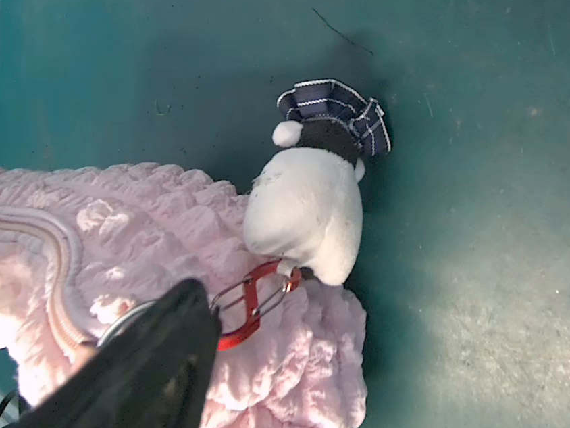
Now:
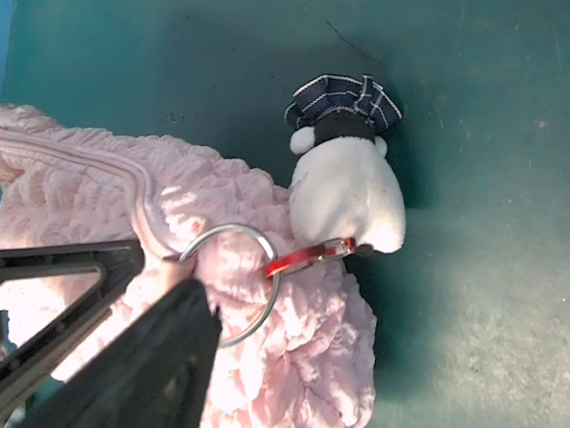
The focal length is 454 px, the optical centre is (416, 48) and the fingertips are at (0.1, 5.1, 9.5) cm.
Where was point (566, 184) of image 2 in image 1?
[560, 173]
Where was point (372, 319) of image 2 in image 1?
[360, 315]
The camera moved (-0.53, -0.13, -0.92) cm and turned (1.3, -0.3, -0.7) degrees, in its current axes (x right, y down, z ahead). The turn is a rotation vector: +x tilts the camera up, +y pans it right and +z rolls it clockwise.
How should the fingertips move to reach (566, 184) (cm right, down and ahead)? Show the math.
Same point in image 1: (560, 173)
Lens distortion: small
Without the rotation = (560, 173) rotated by (-1.3, 0.3, 0.7) degrees = (562, 186)
Disparity in x = 562 - 566 = -4 px, too small to triangulate
Estimated depth ≈ 22.4 cm
Right of the camera ≈ 7.4 cm
Down from the camera ≈ 6.2 cm
From the fingertips = (right, down, depth) - fingertips = (7.4, 6.2, 22.4) - (0.1, 5.1, 9.5) = (7.3, 1.1, 12.9) cm
Between the fingers? no
